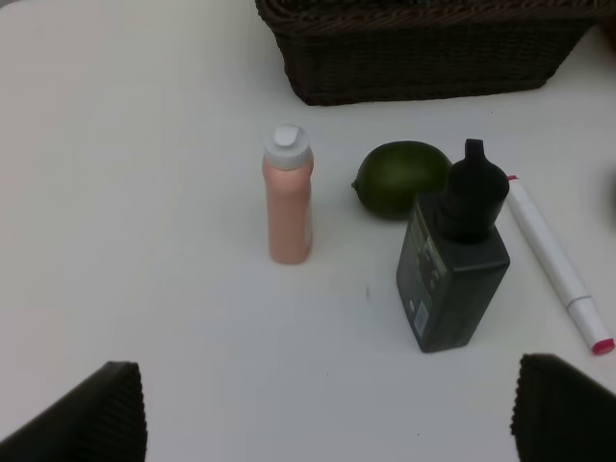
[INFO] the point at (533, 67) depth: 52.4 cm
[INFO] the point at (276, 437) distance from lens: 35.9 cm
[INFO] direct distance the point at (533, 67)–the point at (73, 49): 44.0 cm
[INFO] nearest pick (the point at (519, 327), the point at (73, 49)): the point at (519, 327)
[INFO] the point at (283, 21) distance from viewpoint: 45.0 cm
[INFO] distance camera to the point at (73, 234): 45.1 cm
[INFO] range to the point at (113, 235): 45.2 cm
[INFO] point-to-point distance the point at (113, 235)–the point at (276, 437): 20.1 cm
